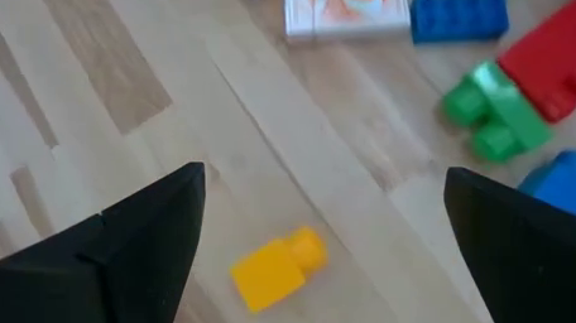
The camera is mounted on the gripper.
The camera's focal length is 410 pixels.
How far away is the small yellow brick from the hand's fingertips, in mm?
Looks like 159 millimetres.
